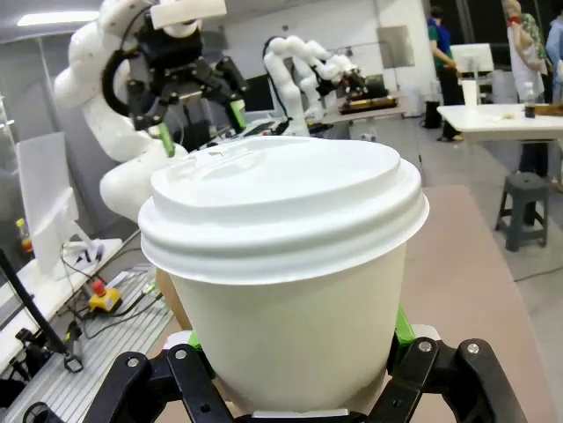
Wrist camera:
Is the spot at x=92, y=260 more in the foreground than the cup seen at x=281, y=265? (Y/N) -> N.
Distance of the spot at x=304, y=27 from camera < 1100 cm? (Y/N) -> Y.
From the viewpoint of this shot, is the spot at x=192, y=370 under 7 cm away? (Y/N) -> N.
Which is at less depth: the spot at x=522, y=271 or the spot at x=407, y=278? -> spot at x=407, y=278
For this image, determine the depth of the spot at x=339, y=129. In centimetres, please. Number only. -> 230
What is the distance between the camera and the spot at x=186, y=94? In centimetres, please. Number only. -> 35
